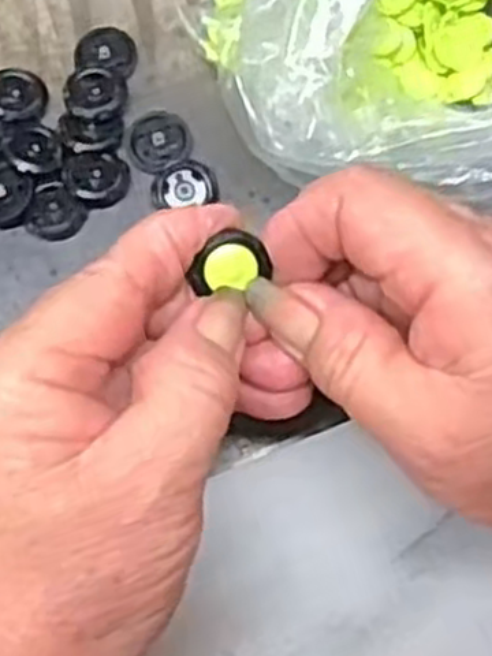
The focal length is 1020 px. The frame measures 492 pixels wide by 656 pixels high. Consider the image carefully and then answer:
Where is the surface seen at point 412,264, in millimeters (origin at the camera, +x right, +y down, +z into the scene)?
(37, -14, 228)

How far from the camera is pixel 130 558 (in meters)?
0.216

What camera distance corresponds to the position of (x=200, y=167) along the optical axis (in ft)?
1.057

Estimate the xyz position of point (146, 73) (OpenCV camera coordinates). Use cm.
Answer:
(-3.3, -8.4, 33.4)

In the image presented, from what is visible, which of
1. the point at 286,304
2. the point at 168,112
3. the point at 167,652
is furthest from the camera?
the point at 168,112

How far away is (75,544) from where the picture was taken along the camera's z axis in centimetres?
21.3

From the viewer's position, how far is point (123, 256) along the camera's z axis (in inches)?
9.26

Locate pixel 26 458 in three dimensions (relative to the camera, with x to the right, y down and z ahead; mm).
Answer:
(-45, 26, 215)

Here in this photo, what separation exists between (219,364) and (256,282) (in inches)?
1.18

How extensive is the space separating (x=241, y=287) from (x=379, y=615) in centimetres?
10.1

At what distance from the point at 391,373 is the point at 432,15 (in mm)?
145

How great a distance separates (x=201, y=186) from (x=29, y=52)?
3.00 inches

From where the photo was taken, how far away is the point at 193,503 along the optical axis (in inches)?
8.78

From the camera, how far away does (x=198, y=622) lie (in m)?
0.287

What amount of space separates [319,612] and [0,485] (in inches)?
4.32

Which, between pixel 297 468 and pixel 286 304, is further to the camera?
pixel 297 468

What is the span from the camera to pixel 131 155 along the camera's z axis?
324mm

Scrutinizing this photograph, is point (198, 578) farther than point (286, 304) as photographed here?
Yes

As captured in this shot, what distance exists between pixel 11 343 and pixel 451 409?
0.097m

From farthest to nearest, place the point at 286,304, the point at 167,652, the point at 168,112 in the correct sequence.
the point at 168,112, the point at 167,652, the point at 286,304

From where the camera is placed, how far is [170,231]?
0.786ft

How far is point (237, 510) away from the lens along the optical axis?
295 millimetres

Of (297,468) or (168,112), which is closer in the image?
(297,468)
